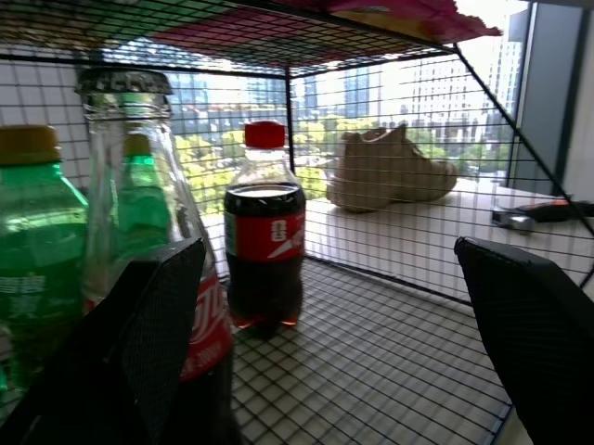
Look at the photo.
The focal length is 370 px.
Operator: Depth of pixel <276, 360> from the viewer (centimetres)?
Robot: 24.1 centimeters
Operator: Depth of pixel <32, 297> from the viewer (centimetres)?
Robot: 17.5 centimeters
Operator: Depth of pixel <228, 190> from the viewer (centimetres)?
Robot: 25.1 centimeters
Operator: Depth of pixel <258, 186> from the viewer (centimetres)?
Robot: 24.4 centimeters
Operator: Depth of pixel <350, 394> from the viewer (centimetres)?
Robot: 21.0 centimeters
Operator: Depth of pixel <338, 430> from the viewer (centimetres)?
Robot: 18.6 centimeters
